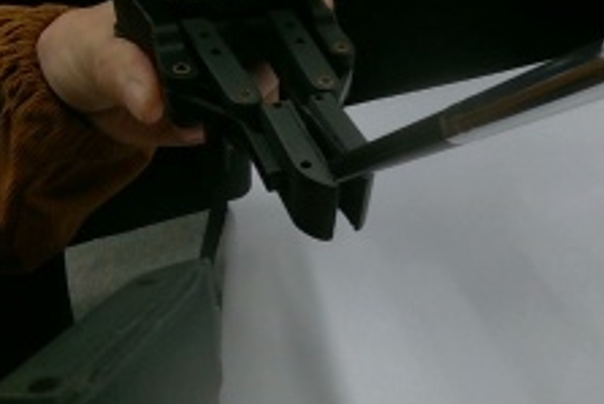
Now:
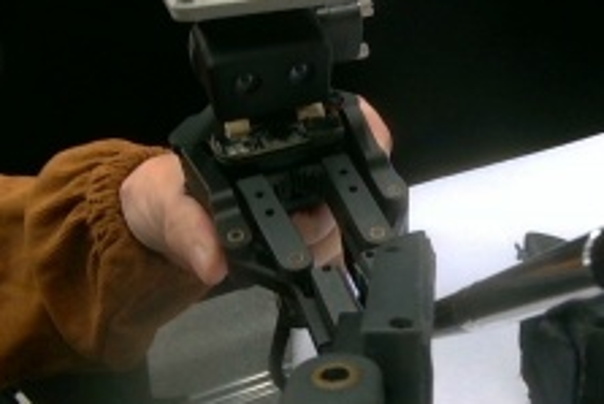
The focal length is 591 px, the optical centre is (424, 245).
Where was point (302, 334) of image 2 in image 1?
[233, 248]
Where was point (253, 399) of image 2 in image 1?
hidden
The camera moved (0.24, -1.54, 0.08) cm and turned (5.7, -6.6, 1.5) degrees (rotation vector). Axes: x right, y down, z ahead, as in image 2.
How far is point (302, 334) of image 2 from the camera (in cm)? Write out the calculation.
Same point in image 1: (233, 248)
Lens distortion: small
Without the rotation = (233, 248) rotated by (-5.7, 6.6, -1.5) degrees = (306, 310)
Disparity in y = 310 - 334 = -24 px
Pixels from centre = 310 - 245 = 65 px
Depth = (focal length · move down - pixels from centre · move ahead) / disparity = (591 · (-1.54) - 65 · 0.08) / (-24) = (-910.14 - 5.2) / (-24) = -915.34 / (-24) = 38.1 cm
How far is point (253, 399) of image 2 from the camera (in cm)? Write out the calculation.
Same point in image 1: hidden, so can't triangulate
Estimated depth ≈ 144.6 cm
